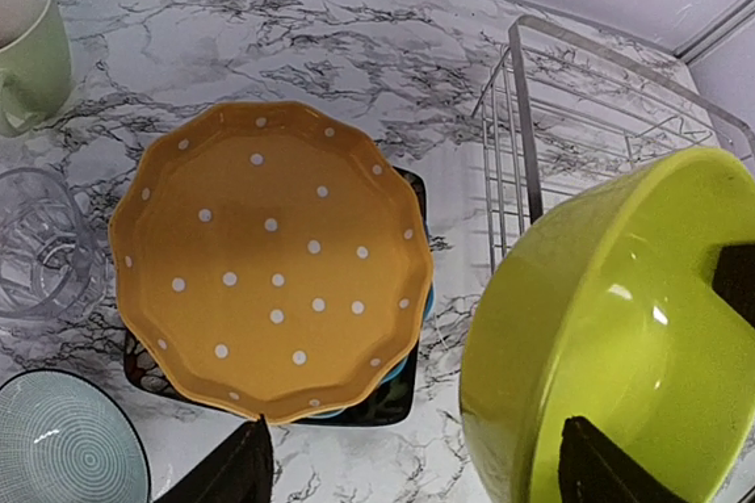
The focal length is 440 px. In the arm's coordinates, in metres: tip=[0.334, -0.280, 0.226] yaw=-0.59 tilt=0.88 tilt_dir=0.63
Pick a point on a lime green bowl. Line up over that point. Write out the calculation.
Lime green bowl: pixel (602, 323)
Where the gripper would land: (313, 413)
Gap right in the image ≈ 0.068 m
Gap up in the image ≈ 0.030 m
Image right, in the arm's axes = (cos(yaw), sin(yaw)) = (cos(-0.59), sin(-0.59)) = (0.831, -0.556)
Image up, in the arm's axes = (-sin(yaw), cos(yaw)) = (0.556, 0.831)
Move = gap right × image right + gap up × image up = 0.068 × (0.831, -0.556) + 0.030 × (0.556, 0.831) = (0.073, -0.013) m
Target = tip + move = (0.334, -0.280) + (0.073, -0.013) = (0.407, -0.293) m
Distance to move = √(0.073² + (-0.013)²) = 0.074 m
Already lined up (within 0.02 m)? 0.074 ≥ 0.02, so no
